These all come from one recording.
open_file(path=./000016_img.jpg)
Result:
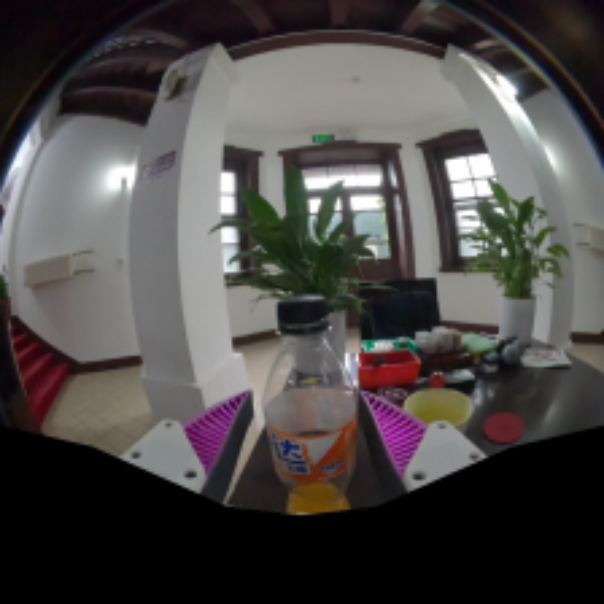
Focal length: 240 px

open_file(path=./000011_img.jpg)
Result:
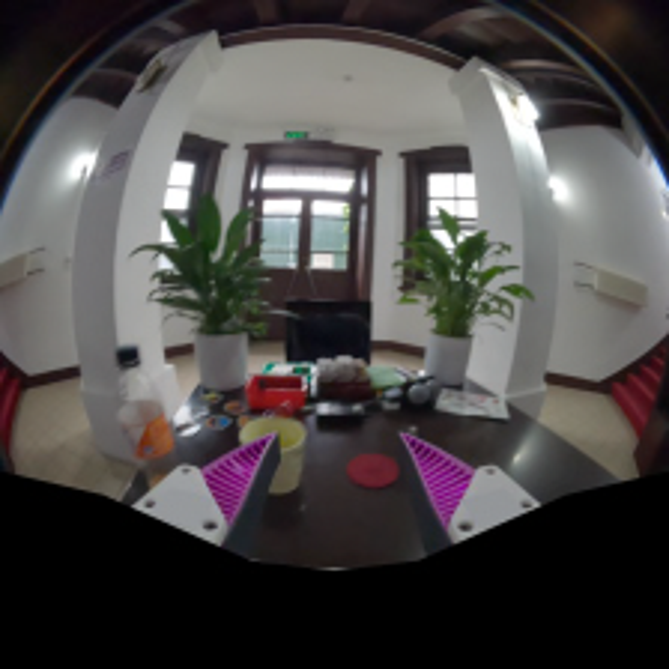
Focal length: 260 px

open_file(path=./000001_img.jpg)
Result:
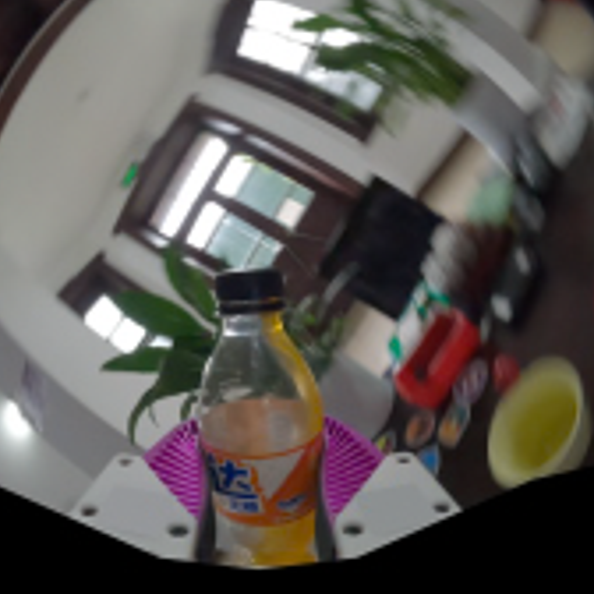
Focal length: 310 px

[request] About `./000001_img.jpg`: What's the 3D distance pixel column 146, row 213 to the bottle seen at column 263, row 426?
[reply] about 414 cm
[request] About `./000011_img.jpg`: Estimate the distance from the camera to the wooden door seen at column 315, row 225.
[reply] about 358 cm
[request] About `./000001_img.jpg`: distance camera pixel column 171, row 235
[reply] about 366 cm
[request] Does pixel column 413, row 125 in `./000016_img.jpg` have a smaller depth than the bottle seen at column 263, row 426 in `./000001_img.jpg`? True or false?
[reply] false
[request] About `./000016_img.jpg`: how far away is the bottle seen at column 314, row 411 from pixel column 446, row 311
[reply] about 360 cm
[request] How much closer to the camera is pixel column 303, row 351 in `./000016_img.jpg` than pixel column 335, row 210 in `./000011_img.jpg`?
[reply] 345 cm
